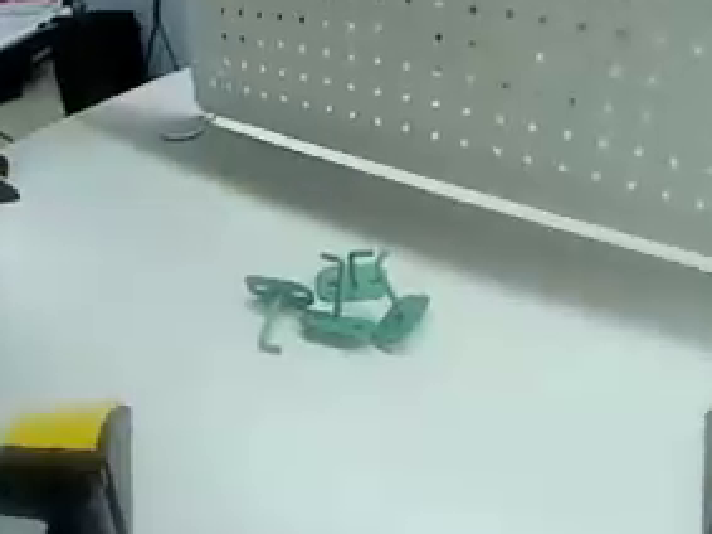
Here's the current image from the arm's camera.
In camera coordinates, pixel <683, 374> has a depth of 26 cm.
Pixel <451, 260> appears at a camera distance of 36 cm.
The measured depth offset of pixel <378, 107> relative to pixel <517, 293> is 9 cm.
